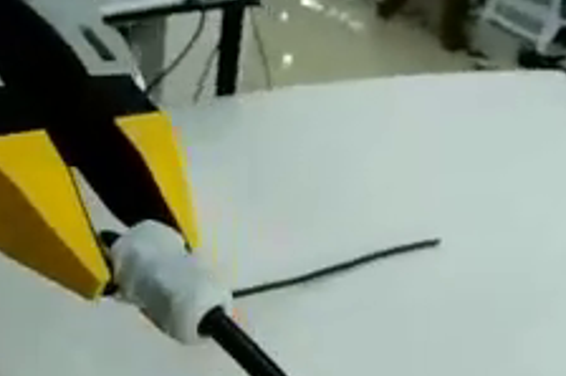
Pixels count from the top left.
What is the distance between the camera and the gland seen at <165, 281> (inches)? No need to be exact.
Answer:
4
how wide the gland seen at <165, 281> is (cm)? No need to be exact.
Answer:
2
